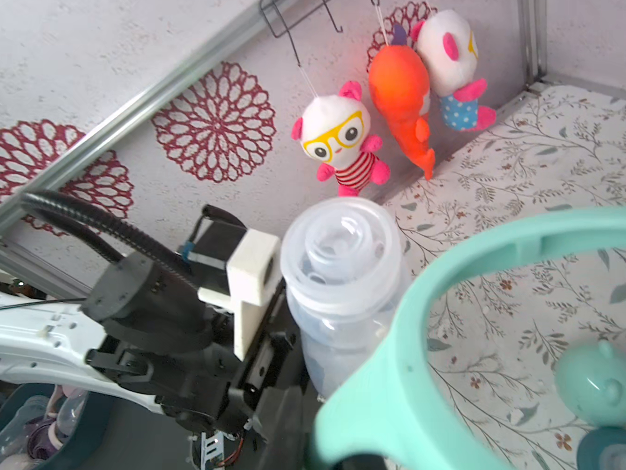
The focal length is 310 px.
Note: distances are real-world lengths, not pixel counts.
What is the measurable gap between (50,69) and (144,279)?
0.43 meters

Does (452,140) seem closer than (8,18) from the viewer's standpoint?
No

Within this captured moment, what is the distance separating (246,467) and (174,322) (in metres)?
0.31

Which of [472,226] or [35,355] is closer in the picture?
[35,355]

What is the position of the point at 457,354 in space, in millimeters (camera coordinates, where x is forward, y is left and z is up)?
(391, -183, -140)

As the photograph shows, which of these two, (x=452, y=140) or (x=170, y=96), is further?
(x=452, y=140)

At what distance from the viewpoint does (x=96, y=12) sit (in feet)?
1.42

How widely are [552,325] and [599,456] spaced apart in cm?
12.6

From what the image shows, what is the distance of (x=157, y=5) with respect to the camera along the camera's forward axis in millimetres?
444

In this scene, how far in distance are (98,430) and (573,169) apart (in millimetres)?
930

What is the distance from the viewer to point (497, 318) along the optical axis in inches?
15.41

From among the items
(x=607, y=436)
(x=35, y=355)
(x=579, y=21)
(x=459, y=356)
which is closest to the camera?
(x=607, y=436)

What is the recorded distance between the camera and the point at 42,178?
0.51 m

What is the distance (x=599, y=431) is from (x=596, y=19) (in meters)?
0.57

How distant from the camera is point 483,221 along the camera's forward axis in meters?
0.48

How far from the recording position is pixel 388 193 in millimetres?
635

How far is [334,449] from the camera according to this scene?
0.239 feet

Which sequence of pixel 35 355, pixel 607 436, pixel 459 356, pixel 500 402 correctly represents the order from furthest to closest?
pixel 459 356, pixel 500 402, pixel 35 355, pixel 607 436

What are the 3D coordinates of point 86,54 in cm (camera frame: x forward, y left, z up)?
(45.6, 32.5, 24.2)

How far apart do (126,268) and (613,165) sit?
1.994ft

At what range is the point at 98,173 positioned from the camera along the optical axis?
0.55 metres

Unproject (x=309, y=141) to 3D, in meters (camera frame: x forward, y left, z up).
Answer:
(0.520, 0.005, 0.147)

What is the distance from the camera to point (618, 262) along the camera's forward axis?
0.36 m
